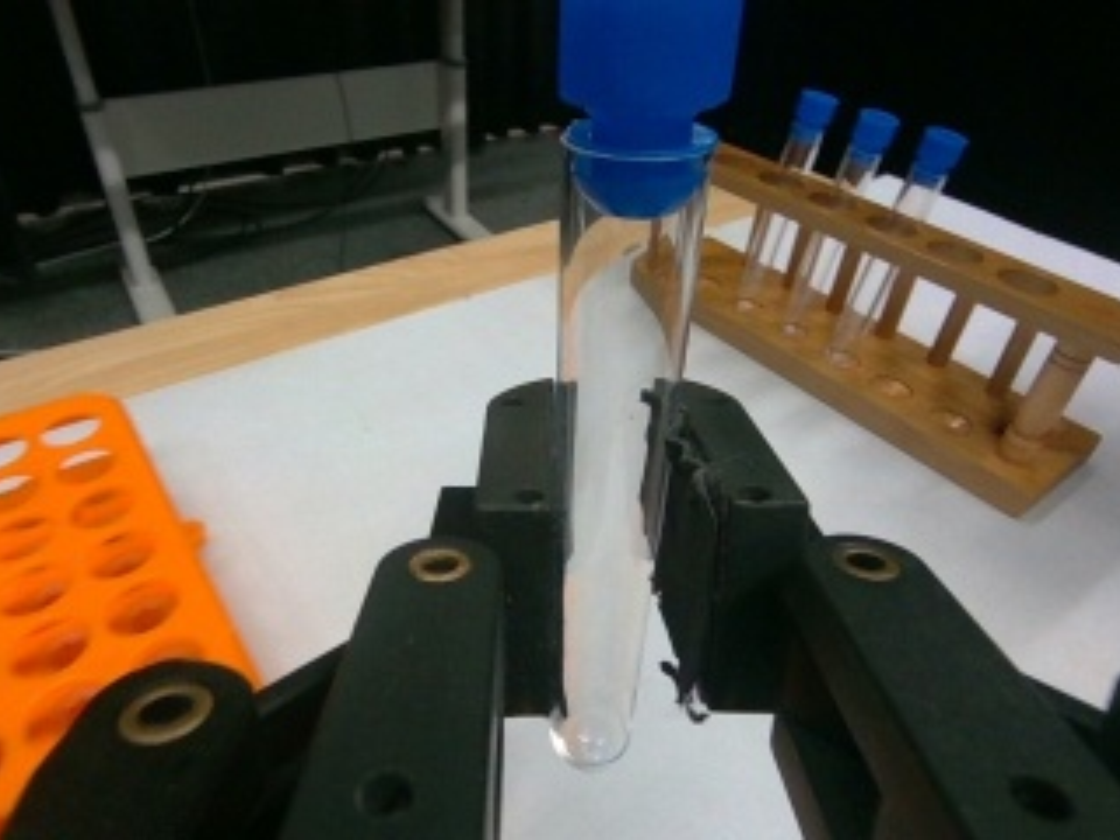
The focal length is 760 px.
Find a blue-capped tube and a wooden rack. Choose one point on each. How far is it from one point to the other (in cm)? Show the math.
Blue-capped tube: at (754, 285), depth: about 42.2 cm
Wooden rack: at (992, 435), depth: about 33.1 cm
Difference across the image: about 11.4 cm
Depth difference = 42.2 - 33.1 = 9.1 cm
Distance = sqrt(difference across the image^2 + depth difference^2) = sqrt(11.4^2 + 9.1^2) = 14.6 cm
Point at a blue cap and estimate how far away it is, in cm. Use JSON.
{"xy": [939, 148], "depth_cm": 30.5}
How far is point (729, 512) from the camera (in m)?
0.074
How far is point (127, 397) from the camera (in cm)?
38.1
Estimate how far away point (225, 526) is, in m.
0.290
